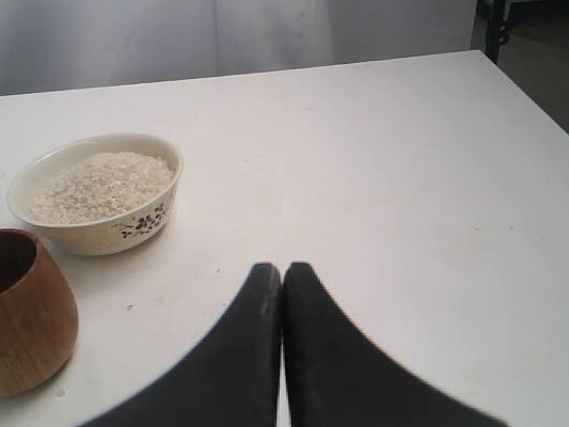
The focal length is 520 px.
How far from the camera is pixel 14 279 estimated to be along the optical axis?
32.2 centimetres

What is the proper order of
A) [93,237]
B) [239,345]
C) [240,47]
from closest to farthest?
1. [239,345]
2. [93,237]
3. [240,47]

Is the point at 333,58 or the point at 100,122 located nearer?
the point at 100,122

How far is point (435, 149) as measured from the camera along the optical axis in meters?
0.49

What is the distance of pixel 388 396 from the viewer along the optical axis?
0.219 ft

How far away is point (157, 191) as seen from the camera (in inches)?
15.29

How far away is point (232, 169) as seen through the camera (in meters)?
0.48

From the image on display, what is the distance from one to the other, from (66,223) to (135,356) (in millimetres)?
108

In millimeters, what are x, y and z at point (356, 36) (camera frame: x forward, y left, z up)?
(816, -112, 277)

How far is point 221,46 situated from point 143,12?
12.5 centimetres

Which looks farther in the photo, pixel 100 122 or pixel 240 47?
pixel 240 47

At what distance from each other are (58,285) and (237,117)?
308mm

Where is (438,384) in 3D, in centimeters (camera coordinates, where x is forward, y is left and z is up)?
(29.8, -8.4, -9.4)

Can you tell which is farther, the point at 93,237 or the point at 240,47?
the point at 240,47

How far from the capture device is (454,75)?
0.61 metres

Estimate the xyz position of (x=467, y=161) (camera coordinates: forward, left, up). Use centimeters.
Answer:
(46.8, -16.1, 4.6)

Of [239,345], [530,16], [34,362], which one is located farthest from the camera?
[530,16]

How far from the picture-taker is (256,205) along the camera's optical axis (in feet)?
1.43

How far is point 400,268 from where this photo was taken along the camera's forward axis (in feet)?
1.22

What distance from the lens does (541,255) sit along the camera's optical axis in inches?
14.69

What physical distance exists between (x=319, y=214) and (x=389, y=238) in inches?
2.34

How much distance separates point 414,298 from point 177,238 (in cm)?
18.2

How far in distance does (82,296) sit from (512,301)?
11.22 inches
